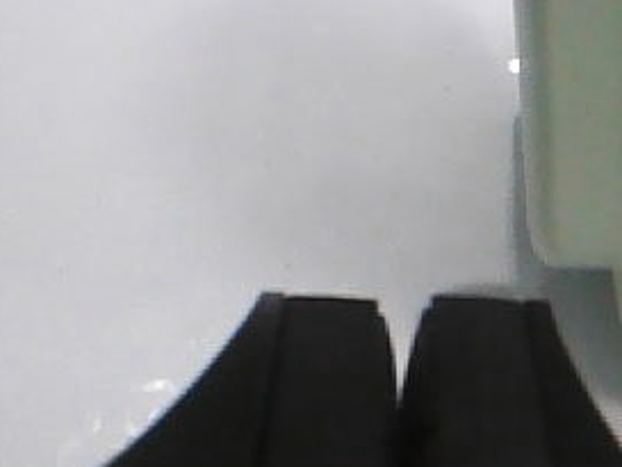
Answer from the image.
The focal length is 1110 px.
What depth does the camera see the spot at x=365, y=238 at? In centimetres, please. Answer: Roughly 52.2 centimetres.
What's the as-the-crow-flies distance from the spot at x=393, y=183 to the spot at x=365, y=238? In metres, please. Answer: Looks like 0.040 metres.
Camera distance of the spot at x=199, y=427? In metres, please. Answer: Roughly 0.093 metres from the viewpoint.
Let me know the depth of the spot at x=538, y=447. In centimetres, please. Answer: 9.0 centimetres or so.
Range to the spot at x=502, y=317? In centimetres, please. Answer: The camera is 11.0 centimetres from the spot at x=502, y=317.
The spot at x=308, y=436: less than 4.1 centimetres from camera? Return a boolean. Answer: false
